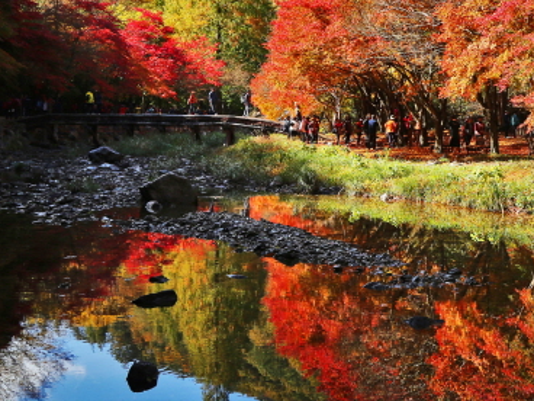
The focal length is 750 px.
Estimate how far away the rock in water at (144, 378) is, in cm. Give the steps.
Endpoints: (126, 376), (158, 376)
Physical span ≈ 28.6 cm
Apparent span = 158 - 126 = 32 px
Depth = focal length · physical span / apparent span = 750 · 28.6 / 32 = 670.3 cm
